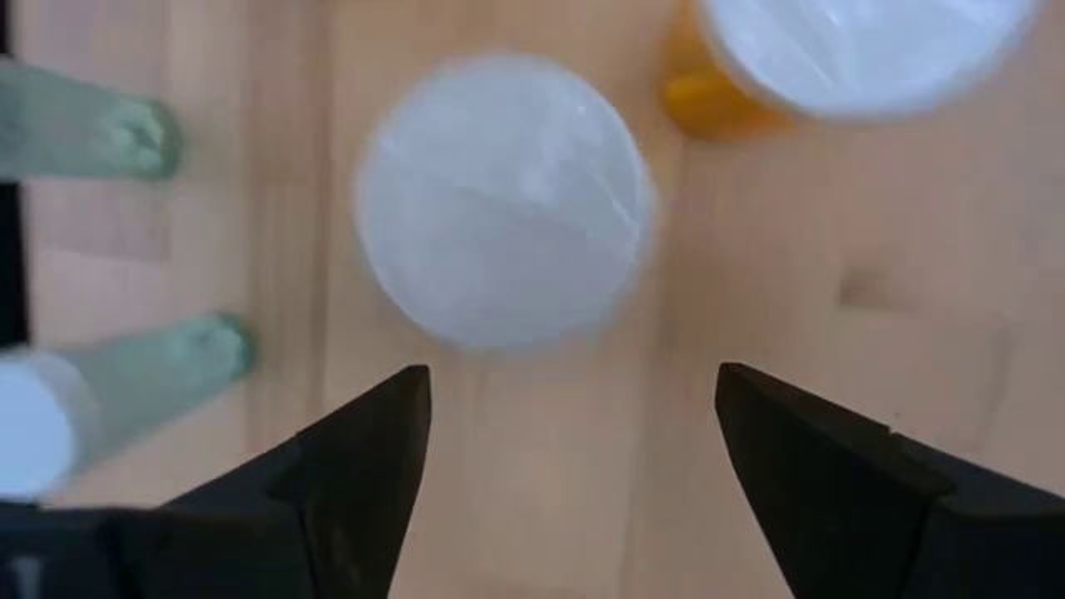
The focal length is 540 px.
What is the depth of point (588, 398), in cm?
15.2
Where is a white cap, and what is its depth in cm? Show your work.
Position in the image: (45, 396)
Edges: (48, 355), (48, 493)
Size in the image = 493 - 355 = 138 px
True size ≈ 2.5 cm
Depth = focal length · true size / size in the image = 540 · 2.5 / 138 = 9.8 cm
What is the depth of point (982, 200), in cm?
13.6
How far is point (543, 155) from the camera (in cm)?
7.6
